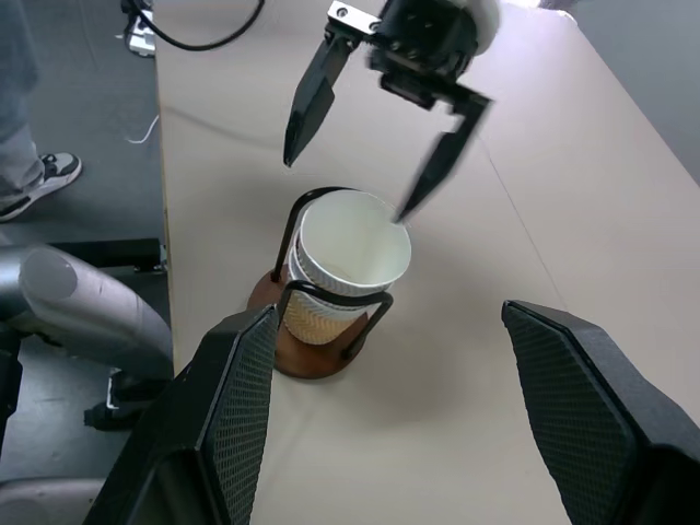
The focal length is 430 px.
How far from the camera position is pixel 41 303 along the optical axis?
414 mm

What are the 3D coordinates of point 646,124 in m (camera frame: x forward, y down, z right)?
(0.754, -0.246, 0.536)

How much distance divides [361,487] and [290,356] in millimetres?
110

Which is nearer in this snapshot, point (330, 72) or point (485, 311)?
point (330, 72)

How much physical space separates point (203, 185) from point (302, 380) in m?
0.205

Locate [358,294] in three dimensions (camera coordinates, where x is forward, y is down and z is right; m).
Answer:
(0.253, 0.019, 0.008)

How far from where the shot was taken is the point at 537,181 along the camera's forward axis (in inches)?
22.41

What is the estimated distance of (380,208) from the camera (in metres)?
0.281

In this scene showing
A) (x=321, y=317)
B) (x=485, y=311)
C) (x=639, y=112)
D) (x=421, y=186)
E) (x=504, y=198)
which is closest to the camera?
(x=421, y=186)

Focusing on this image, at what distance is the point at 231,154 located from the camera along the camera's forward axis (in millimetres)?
435

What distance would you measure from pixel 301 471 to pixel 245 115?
35.7 cm

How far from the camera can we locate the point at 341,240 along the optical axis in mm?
285

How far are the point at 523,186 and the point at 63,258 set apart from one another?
1.782ft

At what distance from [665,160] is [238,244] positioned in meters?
0.724

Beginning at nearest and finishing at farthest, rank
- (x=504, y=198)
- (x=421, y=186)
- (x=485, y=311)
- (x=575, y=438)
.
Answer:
(x=575, y=438)
(x=421, y=186)
(x=485, y=311)
(x=504, y=198)

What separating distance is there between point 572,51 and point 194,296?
83.9 centimetres

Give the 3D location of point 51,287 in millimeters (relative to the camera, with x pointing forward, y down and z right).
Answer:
(423, 24, -291)

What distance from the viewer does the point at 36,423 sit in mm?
908

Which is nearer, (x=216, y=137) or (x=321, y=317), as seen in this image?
(x=321, y=317)

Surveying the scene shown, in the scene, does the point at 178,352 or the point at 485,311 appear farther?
the point at 485,311

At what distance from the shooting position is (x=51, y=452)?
0.889 metres

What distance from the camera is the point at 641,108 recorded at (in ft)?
2.666

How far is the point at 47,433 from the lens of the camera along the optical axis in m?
0.904
